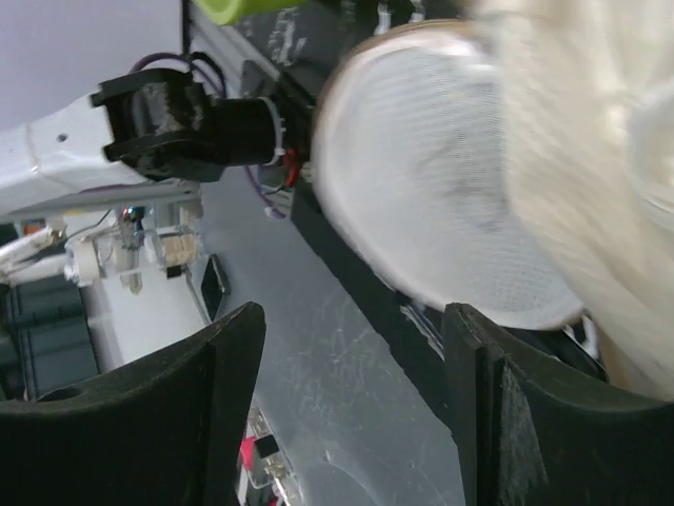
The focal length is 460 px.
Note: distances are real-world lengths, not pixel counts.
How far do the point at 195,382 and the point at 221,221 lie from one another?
61.8cm

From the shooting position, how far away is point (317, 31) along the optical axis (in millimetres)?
362

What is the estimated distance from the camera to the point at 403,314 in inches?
13.16

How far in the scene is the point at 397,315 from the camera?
0.341 m

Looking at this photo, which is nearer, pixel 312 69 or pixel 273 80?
pixel 312 69

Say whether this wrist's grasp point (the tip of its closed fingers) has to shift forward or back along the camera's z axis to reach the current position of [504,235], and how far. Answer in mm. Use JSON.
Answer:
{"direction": "forward", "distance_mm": 77}

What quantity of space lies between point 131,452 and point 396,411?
0.335 metres

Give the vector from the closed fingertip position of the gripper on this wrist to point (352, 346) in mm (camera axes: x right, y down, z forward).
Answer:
(9, 66, 266)

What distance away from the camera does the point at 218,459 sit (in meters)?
0.099

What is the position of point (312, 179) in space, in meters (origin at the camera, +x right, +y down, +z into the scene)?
(-0.021, -0.066, 0.417)

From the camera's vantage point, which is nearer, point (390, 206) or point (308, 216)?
point (390, 206)

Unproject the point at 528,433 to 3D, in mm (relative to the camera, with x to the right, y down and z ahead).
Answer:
(30, 29, 70)

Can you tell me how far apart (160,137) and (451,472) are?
33.6 centimetres

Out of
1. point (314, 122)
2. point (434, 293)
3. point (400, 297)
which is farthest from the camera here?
point (314, 122)

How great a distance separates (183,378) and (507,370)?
60 millimetres

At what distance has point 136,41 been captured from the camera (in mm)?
645

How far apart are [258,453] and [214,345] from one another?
0.634 metres

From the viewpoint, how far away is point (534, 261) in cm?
21.8

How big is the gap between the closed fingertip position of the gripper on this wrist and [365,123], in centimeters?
13.6

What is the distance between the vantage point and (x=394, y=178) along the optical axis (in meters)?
0.259

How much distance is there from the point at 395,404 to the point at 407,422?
0.017 metres

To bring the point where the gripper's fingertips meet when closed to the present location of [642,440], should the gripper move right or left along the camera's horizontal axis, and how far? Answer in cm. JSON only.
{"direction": "right", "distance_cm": 2.7}

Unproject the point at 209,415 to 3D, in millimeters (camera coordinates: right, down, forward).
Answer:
(-25, 33, 94)

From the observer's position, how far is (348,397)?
44.5cm

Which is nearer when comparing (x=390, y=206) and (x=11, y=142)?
(x=390, y=206)

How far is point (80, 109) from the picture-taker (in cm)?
37.8

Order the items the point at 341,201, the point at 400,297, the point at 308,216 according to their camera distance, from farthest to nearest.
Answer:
the point at 308,216 > the point at 400,297 > the point at 341,201
